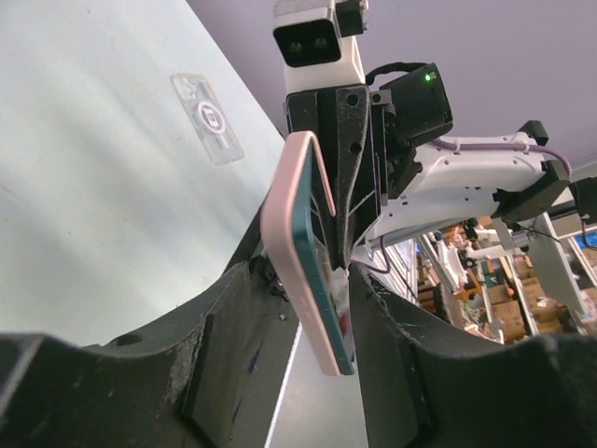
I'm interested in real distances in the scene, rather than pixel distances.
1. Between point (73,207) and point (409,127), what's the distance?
12.9 inches
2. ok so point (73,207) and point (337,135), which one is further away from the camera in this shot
Point (73,207) is further away.
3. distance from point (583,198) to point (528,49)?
Looks like 15.8 inches.
